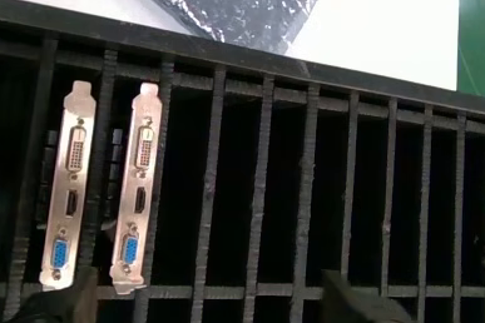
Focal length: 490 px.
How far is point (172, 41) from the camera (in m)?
0.31
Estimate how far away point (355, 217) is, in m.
0.40
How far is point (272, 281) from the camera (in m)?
0.35
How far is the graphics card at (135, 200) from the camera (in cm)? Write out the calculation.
Physical size: about 13.0 cm
Edges: (126, 294), (147, 83)
Apparent size = sqrt((147 - 126)^2 + (294 - 83)^2) = 212 px
Distance = focal length * physical size / apparent size = 490 * 13.0 / 212 = 30.0 cm
